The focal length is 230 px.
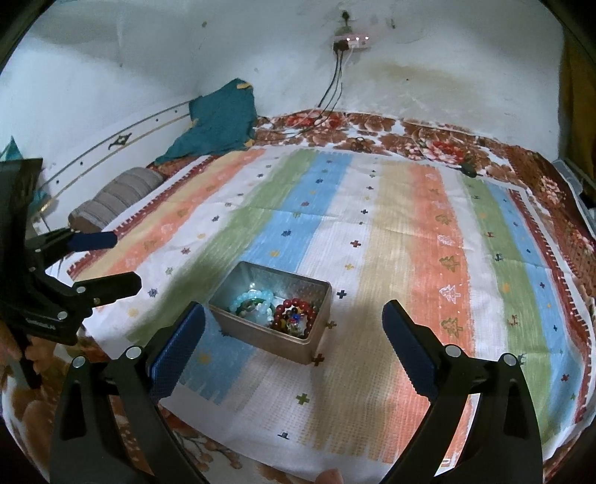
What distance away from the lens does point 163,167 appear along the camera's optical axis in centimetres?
83.3

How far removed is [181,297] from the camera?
13.99 inches

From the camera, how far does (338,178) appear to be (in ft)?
2.03

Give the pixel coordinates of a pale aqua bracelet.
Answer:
[253, 300]

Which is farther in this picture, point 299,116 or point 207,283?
point 299,116

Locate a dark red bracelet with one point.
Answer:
(296,305)

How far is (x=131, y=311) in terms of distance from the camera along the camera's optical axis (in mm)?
327

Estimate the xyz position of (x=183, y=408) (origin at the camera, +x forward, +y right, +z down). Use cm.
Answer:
(20.1, -14.1, 20.5)

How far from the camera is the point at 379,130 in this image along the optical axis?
84.9 centimetres

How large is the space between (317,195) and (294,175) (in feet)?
0.45

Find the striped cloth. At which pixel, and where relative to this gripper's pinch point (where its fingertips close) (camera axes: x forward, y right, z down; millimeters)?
(410, 231), offset (302, 231, -61)

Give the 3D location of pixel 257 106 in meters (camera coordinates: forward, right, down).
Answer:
(1.084, -0.216, -0.750)

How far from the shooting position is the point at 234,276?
0.33 metres

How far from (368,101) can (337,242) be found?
2.710 ft

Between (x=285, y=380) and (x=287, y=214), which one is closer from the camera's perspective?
(x=285, y=380)

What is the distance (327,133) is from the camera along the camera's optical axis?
89.8cm

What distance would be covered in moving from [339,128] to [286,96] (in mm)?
352

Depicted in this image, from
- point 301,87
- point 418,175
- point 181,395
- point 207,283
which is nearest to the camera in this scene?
point 181,395

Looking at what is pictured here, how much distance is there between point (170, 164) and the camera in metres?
0.84

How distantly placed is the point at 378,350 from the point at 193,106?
145.0cm
